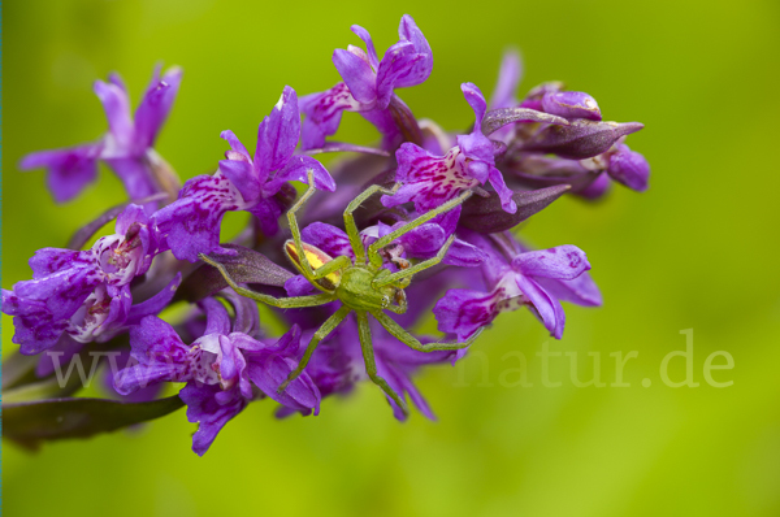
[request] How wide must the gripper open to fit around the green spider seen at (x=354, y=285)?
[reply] 24 mm.
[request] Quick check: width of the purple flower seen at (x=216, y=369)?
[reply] 14 mm.
